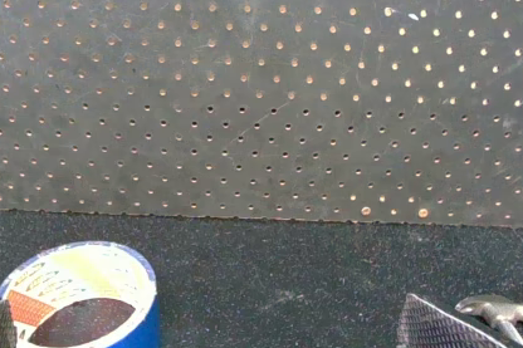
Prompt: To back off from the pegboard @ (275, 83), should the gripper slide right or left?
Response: left

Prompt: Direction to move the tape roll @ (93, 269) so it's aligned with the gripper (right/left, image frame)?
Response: right

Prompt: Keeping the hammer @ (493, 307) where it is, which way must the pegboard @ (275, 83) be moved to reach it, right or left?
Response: right

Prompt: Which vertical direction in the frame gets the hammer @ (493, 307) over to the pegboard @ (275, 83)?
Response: up

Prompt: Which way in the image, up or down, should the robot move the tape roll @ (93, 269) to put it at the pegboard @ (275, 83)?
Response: up

